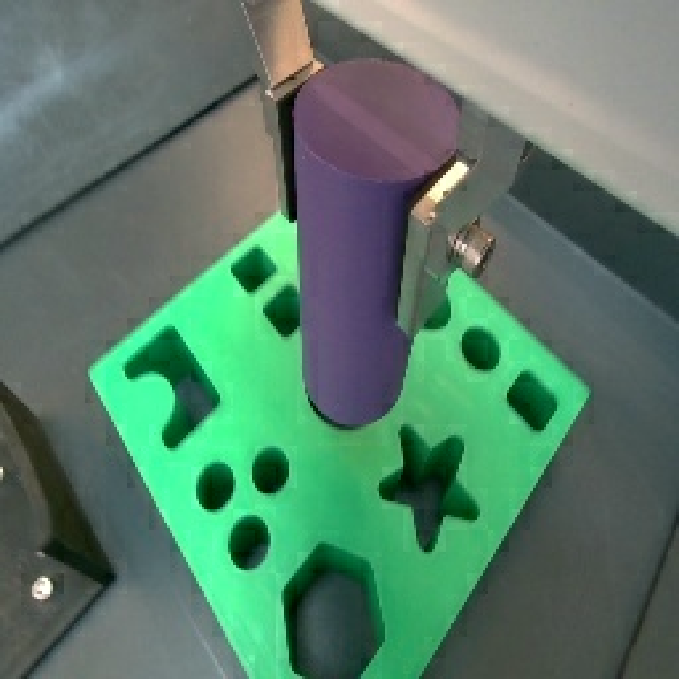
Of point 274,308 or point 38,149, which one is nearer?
point 274,308

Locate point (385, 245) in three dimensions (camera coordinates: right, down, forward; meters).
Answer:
(0.016, -0.021, 0.122)

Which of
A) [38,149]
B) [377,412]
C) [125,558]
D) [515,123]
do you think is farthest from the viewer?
[38,149]

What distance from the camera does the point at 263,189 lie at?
0.41m

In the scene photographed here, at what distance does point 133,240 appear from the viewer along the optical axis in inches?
15.00

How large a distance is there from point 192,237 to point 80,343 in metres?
0.12

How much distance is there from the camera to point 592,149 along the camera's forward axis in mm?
66

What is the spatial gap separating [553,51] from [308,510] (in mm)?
200

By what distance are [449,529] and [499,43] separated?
0.20m

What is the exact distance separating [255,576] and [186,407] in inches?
5.05

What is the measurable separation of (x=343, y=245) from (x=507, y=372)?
184 mm

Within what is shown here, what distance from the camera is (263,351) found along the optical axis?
272 millimetres

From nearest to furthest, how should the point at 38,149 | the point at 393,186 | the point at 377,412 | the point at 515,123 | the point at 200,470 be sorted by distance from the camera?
the point at 515,123 → the point at 393,186 → the point at 377,412 → the point at 200,470 → the point at 38,149

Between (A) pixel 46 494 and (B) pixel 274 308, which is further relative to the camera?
(B) pixel 274 308

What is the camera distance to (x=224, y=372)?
26.4cm

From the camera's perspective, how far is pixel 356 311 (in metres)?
0.14

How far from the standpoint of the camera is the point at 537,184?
1.265 ft

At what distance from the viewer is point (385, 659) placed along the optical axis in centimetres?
19.7

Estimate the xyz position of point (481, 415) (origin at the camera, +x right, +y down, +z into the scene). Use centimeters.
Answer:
(9.2, 3.5, 25.4)

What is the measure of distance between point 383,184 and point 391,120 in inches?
0.85

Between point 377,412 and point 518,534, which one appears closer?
point 377,412

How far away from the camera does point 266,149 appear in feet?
1.44

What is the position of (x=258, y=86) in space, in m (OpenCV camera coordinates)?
(-0.087, -0.225, 0.488)
